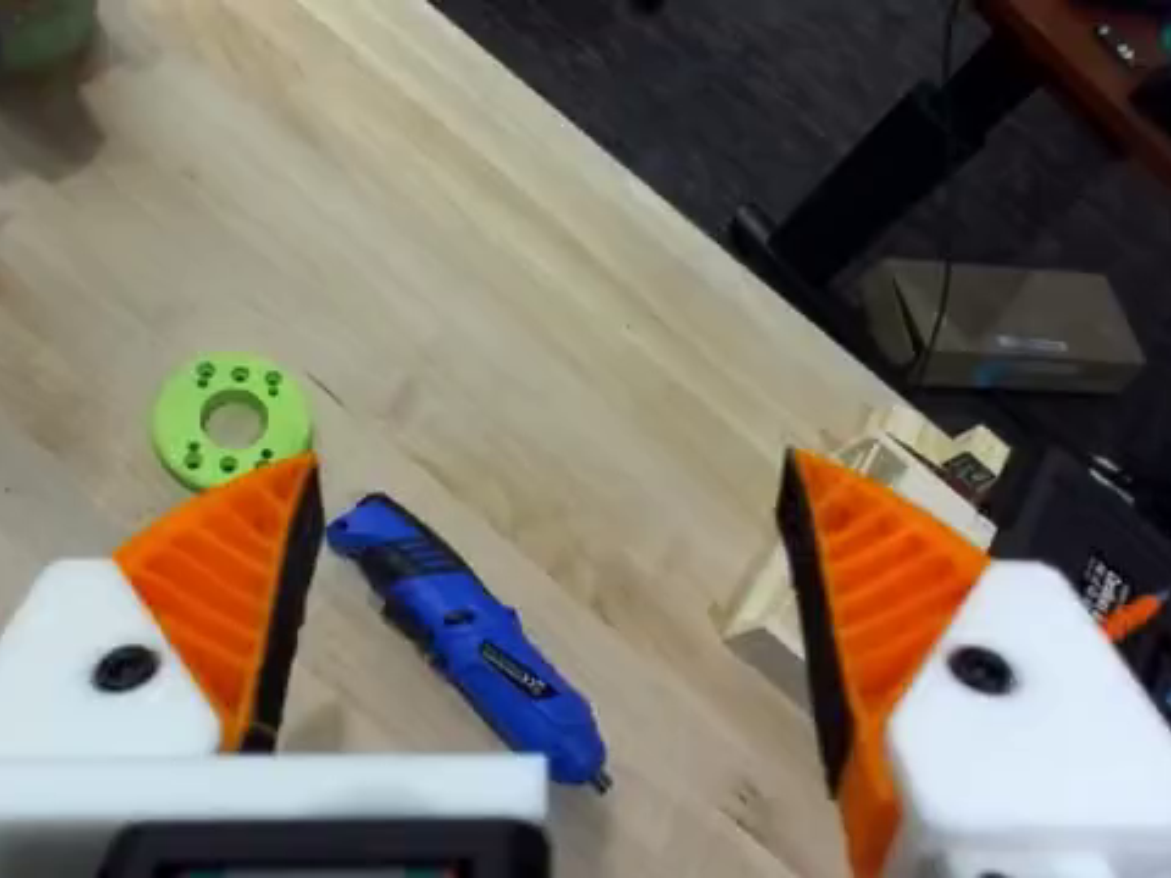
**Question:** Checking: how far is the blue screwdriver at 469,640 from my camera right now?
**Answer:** Roughly 49.4 cm.

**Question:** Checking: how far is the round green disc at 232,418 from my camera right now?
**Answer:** Roughly 53.9 cm.

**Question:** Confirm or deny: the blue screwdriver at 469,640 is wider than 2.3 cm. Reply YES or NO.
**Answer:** YES.

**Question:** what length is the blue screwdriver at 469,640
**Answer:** Roughly 21.8 cm.

